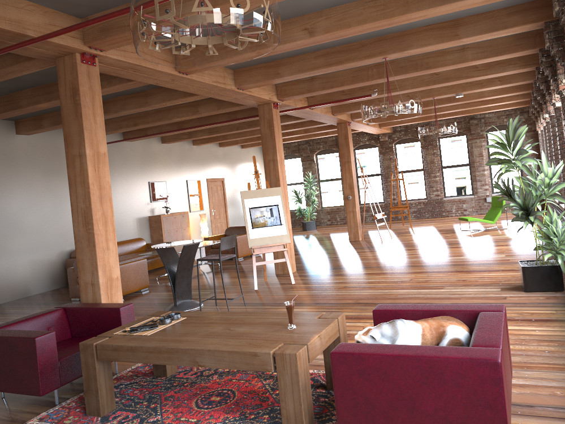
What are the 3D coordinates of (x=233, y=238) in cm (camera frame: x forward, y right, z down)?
(673, -66, 35)

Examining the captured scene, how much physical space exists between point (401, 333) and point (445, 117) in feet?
41.8

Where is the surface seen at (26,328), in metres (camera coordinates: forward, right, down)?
(4.50, -2.27, 1.03)

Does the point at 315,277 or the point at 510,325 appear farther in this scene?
the point at 315,277

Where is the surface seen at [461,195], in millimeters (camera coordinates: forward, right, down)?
(16543, 5914, -564)

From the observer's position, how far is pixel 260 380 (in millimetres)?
4053

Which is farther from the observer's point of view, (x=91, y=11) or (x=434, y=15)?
(x=434, y=15)

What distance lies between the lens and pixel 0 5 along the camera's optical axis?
4.07 metres

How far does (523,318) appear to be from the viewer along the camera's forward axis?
5.00 m

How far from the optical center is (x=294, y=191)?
1793 cm

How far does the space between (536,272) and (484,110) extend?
30.8ft

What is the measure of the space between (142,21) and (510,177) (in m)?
15.7

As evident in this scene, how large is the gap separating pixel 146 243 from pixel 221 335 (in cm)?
926

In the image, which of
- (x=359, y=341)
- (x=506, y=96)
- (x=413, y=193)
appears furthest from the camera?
(x=413, y=193)

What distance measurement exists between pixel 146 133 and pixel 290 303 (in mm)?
9401

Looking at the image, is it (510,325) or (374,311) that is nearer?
(374,311)

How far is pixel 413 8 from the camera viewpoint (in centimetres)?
491

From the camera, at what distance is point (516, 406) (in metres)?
3.21

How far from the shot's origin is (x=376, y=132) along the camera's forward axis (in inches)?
643

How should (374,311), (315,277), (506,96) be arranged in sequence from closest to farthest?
(374,311) → (315,277) → (506,96)

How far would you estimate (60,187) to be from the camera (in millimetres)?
10501

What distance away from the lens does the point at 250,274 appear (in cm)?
943

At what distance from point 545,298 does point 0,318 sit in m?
7.58
